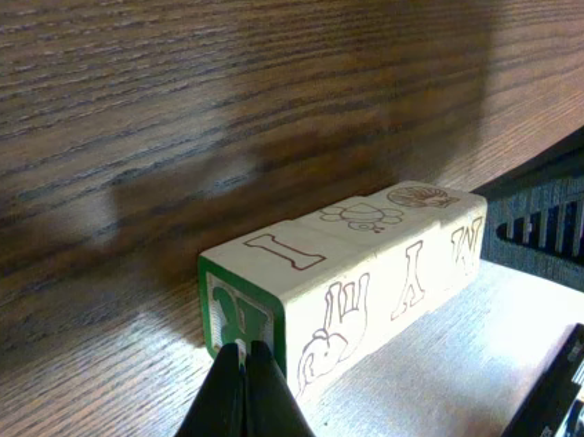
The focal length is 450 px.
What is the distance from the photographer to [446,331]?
240 millimetres

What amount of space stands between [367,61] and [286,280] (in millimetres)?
78

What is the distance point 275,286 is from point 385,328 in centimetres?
4.0

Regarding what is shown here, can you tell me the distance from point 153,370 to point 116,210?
42 millimetres

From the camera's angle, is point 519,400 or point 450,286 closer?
point 450,286

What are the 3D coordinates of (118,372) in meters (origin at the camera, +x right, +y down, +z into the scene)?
(-0.039, 0.035, 0.098)

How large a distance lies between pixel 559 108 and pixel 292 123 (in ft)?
0.780

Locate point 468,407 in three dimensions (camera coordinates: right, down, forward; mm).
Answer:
(114, 123, 305)

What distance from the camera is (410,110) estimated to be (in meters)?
0.161

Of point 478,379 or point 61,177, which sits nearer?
point 61,177

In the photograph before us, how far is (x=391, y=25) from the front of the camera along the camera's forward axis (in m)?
0.141

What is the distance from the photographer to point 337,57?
0.126 meters

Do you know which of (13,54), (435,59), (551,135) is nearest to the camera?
(13,54)

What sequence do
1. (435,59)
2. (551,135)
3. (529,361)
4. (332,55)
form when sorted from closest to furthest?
(332,55) → (435,59) → (551,135) → (529,361)

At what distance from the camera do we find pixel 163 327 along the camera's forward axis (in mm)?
104

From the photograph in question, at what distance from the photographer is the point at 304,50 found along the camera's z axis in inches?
4.56

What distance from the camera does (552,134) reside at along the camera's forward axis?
0.948 feet

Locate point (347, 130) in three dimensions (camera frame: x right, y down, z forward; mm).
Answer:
(16, -27, 137)

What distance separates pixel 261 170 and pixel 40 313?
0.061 metres

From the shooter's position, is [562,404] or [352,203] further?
[562,404]

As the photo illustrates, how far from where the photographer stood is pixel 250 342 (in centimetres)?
9.8

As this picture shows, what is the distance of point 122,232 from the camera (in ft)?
0.296
